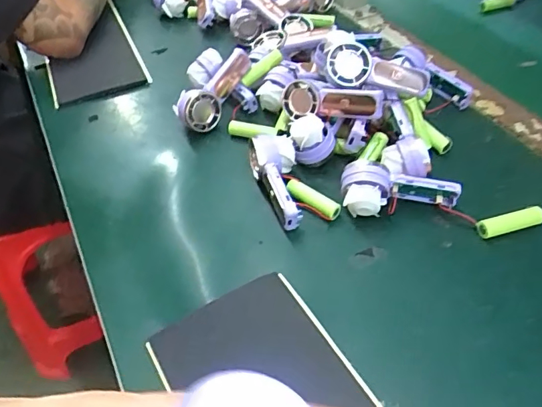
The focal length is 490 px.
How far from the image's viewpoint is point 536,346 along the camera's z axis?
32.2cm

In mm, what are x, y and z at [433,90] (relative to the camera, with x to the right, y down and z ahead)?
(165, -115, 498)

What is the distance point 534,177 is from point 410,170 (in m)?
0.12

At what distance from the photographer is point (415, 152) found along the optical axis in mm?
409

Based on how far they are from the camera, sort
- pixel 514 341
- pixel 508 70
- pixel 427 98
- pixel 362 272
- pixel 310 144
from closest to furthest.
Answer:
pixel 514 341
pixel 362 272
pixel 310 144
pixel 427 98
pixel 508 70

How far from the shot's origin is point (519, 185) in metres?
0.42

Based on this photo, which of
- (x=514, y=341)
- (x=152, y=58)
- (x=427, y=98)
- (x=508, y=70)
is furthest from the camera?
(x=152, y=58)

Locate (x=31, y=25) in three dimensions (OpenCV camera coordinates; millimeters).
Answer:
(-286, -212, 585)

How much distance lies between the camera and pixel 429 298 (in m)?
0.35

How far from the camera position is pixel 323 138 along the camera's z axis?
441 mm

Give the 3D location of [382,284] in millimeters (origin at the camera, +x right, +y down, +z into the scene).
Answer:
(83, 61, 365)

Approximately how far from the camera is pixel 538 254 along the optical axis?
14.71 inches

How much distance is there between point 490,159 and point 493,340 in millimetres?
188

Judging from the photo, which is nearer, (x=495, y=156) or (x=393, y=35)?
(x=495, y=156)

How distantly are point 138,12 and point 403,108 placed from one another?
18.88 inches

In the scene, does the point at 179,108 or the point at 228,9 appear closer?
the point at 179,108

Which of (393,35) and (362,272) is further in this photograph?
(393,35)

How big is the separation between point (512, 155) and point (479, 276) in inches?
5.91

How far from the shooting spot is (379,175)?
391 mm

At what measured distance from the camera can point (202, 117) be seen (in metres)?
0.51

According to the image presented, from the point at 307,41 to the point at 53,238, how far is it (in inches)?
25.65

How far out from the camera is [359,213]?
39.9 centimetres

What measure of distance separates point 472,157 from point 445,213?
3.47 inches
